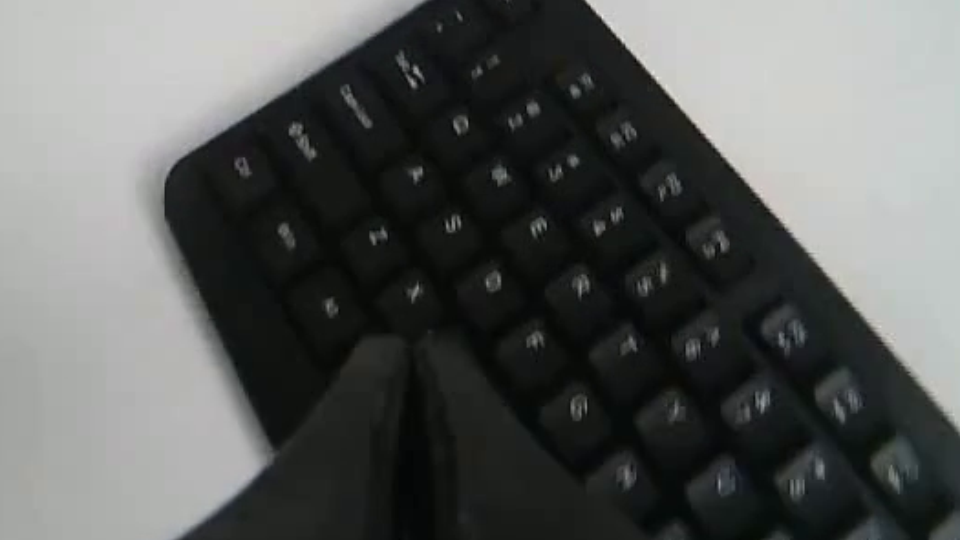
Operator: aim check on the keyboard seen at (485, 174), tolerance 0.01 metres
True or false?
Robot: False.
